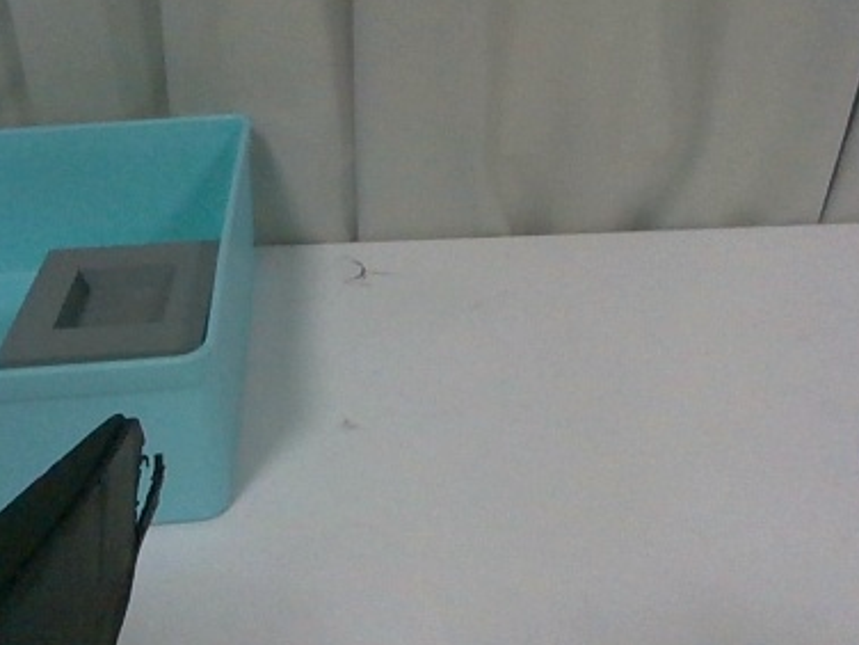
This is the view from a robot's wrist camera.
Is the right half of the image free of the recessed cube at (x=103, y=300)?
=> yes
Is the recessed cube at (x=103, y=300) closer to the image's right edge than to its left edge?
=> no
